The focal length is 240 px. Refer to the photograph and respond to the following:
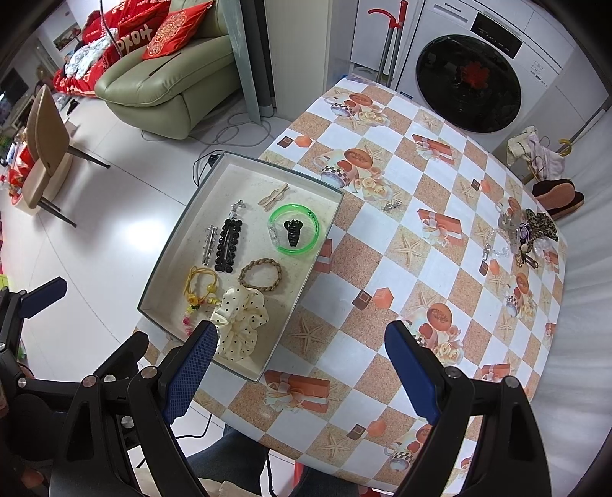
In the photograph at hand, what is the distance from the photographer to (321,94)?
2.715 feet

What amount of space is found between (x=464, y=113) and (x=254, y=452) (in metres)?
1.314

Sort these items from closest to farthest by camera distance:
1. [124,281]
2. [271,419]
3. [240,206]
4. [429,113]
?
[271,419]
[240,206]
[429,113]
[124,281]

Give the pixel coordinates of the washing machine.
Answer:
[478,72]

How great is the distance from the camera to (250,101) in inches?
36.33

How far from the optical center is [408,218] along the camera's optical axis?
354 mm

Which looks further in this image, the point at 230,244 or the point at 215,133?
the point at 215,133

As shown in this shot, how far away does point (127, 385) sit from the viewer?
2.63 inches

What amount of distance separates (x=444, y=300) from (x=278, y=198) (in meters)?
0.309

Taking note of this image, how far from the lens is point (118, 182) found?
3.384 feet

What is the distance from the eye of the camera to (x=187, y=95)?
0.674m

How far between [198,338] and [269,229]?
0.255m

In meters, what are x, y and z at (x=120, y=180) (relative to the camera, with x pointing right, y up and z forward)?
(-1.061, 0.478, 1.033)

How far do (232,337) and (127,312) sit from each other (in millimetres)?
957

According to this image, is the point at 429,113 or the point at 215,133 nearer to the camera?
the point at 429,113

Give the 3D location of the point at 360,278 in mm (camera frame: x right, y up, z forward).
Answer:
(87, -24, 333)

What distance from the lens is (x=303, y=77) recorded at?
77.6 cm

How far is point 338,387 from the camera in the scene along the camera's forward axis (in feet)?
0.975
